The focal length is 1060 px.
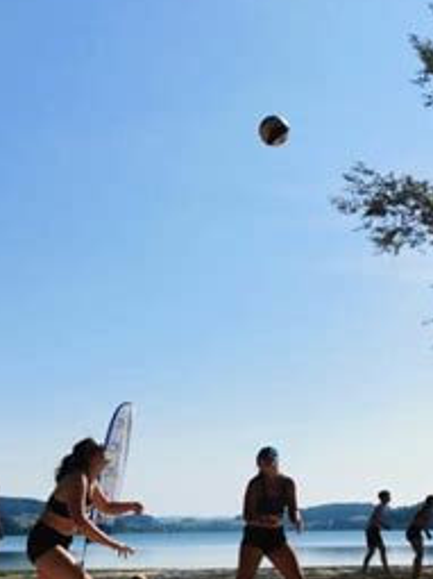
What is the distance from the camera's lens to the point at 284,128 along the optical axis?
1231 centimetres

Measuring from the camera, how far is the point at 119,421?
13.7 m

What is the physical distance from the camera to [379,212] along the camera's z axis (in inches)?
933

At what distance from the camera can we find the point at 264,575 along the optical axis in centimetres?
1688

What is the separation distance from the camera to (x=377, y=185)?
23.8m

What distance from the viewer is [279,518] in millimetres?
8339

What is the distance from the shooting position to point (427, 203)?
23.4 metres

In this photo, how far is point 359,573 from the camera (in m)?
18.1
